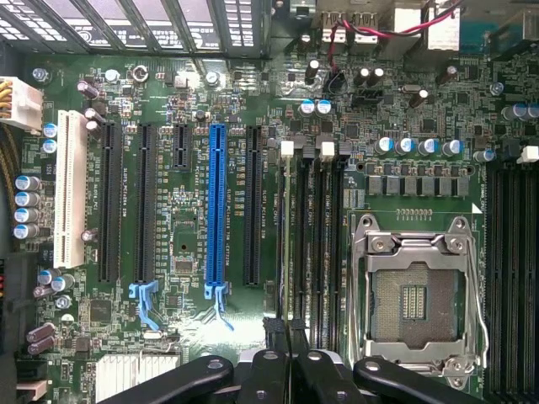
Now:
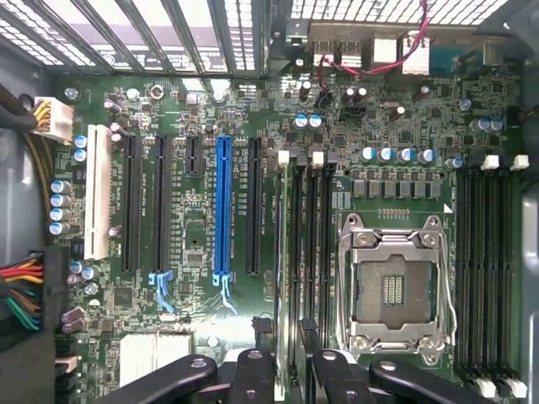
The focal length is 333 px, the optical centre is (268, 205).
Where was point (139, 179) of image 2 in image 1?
[119, 174]
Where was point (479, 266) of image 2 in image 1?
[514, 275]
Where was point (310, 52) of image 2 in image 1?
[318, 27]
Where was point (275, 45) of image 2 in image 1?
[278, 16]
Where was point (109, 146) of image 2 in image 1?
[85, 136]
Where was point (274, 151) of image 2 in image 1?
[277, 141]
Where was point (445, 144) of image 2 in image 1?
[473, 134]
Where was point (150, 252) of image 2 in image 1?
[132, 259]
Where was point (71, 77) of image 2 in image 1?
[40, 56]
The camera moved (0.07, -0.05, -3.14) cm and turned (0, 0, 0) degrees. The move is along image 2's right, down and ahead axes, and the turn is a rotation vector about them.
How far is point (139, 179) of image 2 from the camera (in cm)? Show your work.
Match in image 1: (119, 174)
Lens distortion: small
Corrected for the turn = (119, 174) rotated by (0, 0, 0) degrees = (119, 174)
Shift in x = 119 - 139 = -20 px
Pixels from centre = 119 - 268 = -149 px
Depth = (focal length * move right - pixels from centre * move ahead) / shift = (333 * 0.07 - (-149) * (-3.14)) / (-20) = (23.31 - 467.86) / (-20) = -444.55 / (-20) = 22.2 cm
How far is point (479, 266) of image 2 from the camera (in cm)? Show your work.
Match in image 1: (514, 275)
Lens distortion: small
Corrected for the turn = (514, 275) rotated by (0, 0, 0) degrees = (514, 275)
Shift in x = 514 - 479 = 35 px
Pixels from centre = 514 - 268 = 246 px
Depth = (focal length * move right - pixels from centre * move ahead) / shift = (333 * 0.07 - 246 * (-3.14)) / 35 = (23.31 - (-772.44)) / 35 = 795.75 / 35 = 22.7 cm
